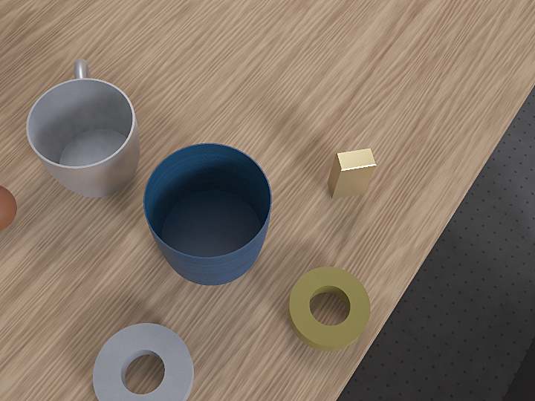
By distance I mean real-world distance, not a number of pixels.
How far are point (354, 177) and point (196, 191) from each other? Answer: Around 5.3 inches.
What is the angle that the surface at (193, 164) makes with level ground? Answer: Around 88 degrees.
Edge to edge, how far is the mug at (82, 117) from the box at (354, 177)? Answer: Around 6.4 inches.
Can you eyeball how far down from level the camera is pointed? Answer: Around 65 degrees.
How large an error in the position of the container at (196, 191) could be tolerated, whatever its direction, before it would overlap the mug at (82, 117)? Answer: Around 1.4 inches.
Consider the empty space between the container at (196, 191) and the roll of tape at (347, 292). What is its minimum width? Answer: Around 1.5 inches.
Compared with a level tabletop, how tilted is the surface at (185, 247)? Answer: Around 0 degrees.
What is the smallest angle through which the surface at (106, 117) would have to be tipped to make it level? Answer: Around 79 degrees.
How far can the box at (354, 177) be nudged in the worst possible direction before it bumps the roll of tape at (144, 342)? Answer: Around 6.9 inches.
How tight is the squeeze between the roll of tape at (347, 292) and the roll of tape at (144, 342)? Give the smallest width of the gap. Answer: Around 3.2 inches.
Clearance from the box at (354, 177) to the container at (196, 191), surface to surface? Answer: Around 2.5 inches.
